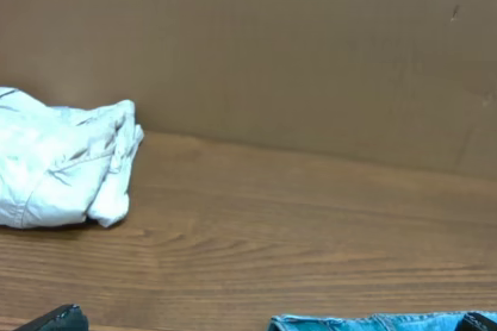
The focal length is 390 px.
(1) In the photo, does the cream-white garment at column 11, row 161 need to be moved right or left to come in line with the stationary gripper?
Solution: right
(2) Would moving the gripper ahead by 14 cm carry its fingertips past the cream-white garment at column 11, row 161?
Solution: no
